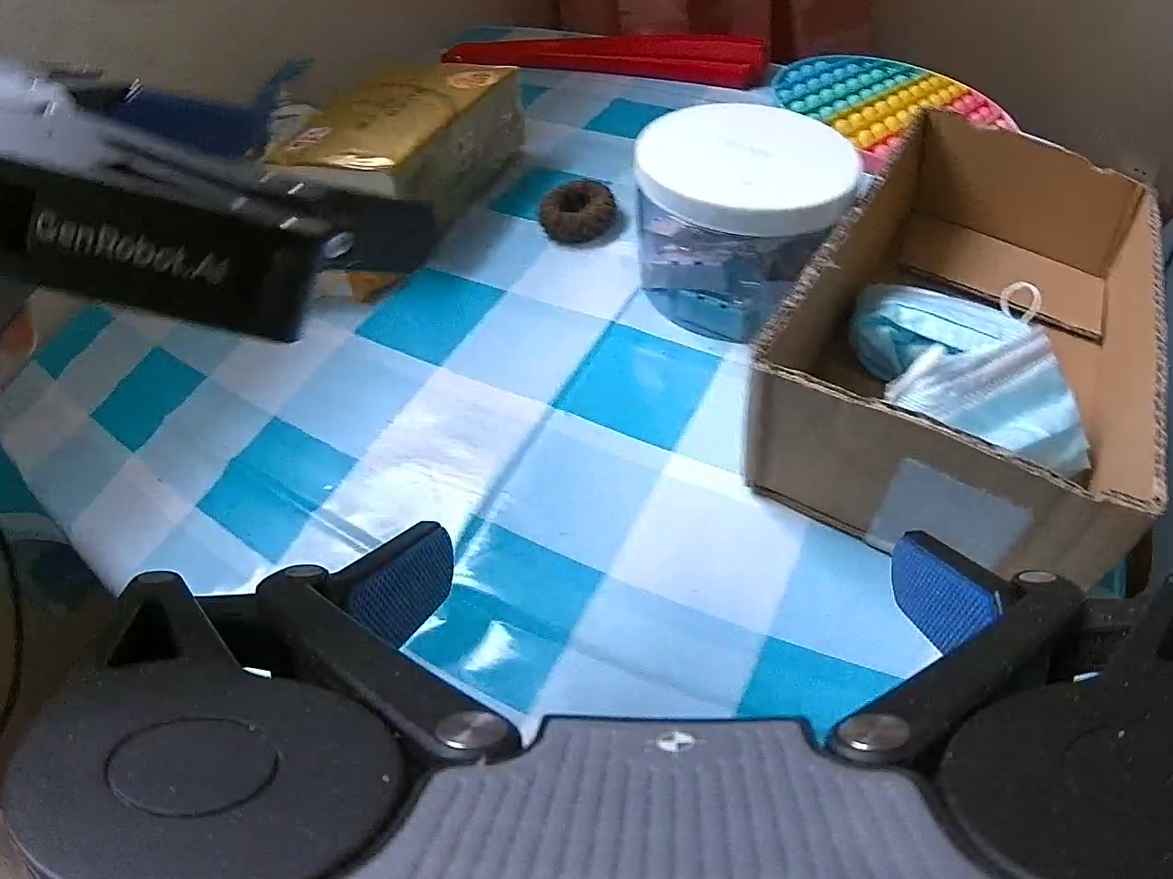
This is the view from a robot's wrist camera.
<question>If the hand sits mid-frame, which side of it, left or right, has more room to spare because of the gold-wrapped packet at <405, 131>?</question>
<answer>Right.</answer>
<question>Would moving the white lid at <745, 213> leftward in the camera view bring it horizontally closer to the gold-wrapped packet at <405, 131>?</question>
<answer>Yes.</answer>
